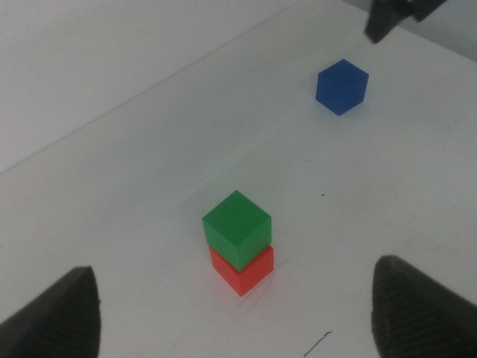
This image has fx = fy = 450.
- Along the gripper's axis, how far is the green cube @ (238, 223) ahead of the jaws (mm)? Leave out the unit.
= 306
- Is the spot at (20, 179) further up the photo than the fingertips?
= yes
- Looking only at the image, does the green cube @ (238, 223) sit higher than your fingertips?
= yes
